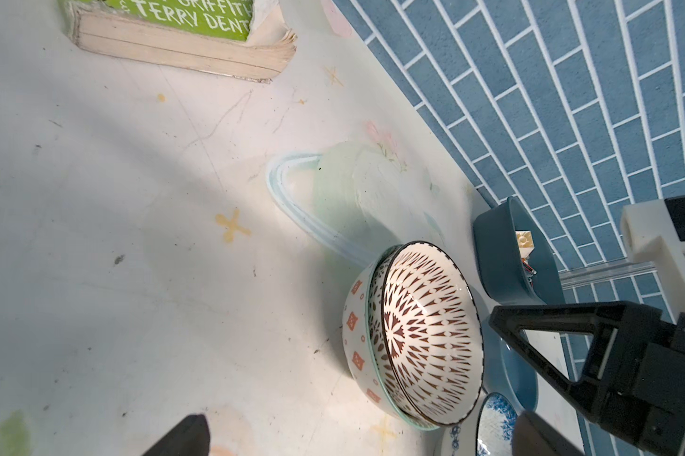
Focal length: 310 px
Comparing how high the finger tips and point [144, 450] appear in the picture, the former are higher.
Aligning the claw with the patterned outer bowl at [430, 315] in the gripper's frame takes 5.9 centimeters right and 8.5 centimeters down.
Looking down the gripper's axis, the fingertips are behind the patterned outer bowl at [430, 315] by 14.5 centimeters.
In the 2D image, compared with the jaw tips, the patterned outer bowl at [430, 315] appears higher.
